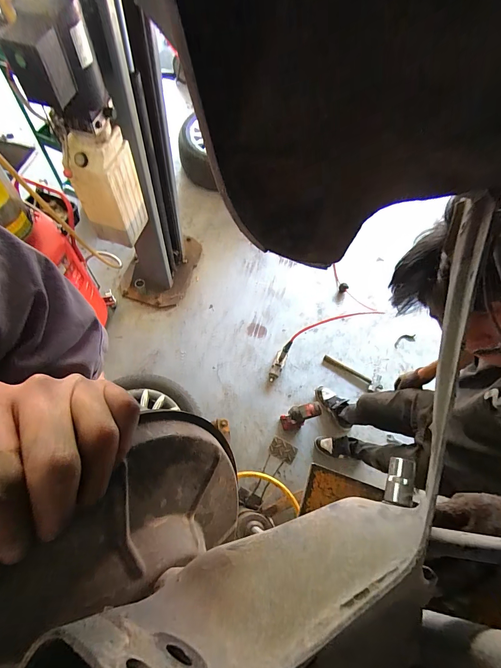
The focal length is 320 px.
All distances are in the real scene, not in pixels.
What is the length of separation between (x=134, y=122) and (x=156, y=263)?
0.758 metres

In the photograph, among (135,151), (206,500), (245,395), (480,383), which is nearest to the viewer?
(206,500)

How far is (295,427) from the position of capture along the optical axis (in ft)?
5.808

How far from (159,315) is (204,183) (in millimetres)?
1222

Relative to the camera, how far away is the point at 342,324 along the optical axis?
207.5 centimetres

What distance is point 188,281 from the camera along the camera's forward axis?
2.134m

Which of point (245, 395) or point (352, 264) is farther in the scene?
point (352, 264)

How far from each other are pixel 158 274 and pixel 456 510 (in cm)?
197.0

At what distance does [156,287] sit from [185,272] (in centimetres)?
21.4

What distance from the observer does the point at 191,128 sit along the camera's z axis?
241.0 centimetres

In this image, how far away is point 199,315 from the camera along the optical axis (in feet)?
6.699

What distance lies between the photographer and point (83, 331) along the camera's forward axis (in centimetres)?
26.7

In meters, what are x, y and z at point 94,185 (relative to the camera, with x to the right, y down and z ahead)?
(-0.546, -0.512, 1.115)

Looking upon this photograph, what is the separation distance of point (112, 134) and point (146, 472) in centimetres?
120.4

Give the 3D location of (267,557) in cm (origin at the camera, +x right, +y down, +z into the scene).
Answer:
(1.0, 13.9, 18.6)

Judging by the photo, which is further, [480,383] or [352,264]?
[352,264]

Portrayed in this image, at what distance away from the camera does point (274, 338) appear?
198.7 centimetres

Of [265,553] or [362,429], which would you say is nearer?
[265,553]

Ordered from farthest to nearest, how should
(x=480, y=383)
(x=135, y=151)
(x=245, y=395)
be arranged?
(x=245, y=395), (x=135, y=151), (x=480, y=383)

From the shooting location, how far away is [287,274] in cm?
221.2

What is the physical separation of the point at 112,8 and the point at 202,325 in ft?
4.492

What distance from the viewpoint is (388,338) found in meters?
2.066

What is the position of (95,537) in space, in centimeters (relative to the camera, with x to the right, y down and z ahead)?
(-8.7, 11.5, 16.1)
